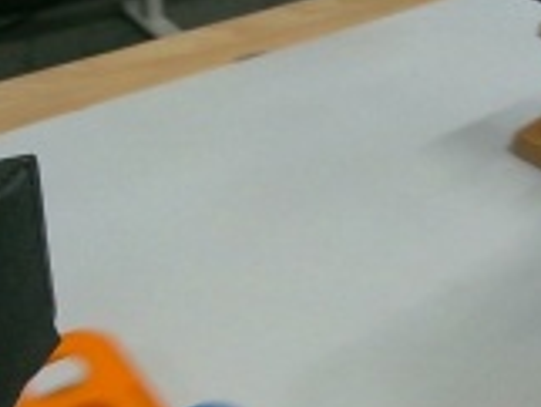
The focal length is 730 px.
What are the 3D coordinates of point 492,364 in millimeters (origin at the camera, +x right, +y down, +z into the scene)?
(94, 68, 305)

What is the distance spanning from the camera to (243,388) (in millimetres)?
296

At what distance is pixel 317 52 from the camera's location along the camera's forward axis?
530 millimetres

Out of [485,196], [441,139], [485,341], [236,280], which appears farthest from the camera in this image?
[441,139]

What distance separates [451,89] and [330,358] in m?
0.251

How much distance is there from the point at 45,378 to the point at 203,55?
0.322 m

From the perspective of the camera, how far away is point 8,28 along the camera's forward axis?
6.355ft

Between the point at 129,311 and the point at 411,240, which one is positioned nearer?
the point at 129,311

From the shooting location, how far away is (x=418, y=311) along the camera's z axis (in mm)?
330

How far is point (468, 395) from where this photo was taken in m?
0.293

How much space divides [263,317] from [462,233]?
116 millimetres

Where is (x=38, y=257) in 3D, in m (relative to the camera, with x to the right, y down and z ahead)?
(-0.026, 0.006, 0.087)

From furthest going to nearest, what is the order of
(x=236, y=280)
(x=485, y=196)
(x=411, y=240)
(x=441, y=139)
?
1. (x=441, y=139)
2. (x=485, y=196)
3. (x=411, y=240)
4. (x=236, y=280)

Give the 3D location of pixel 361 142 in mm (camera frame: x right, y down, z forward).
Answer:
(55, -37, 435)

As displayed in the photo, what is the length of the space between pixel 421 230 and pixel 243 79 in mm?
183

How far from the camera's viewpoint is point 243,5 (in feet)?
6.835

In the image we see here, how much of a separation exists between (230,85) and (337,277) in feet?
0.617

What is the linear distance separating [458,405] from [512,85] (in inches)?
10.92

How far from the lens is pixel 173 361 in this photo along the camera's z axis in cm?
30.7

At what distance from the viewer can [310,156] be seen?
424mm

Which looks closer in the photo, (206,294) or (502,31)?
(206,294)

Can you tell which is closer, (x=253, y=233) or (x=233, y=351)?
(x=233, y=351)

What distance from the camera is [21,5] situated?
2048 mm
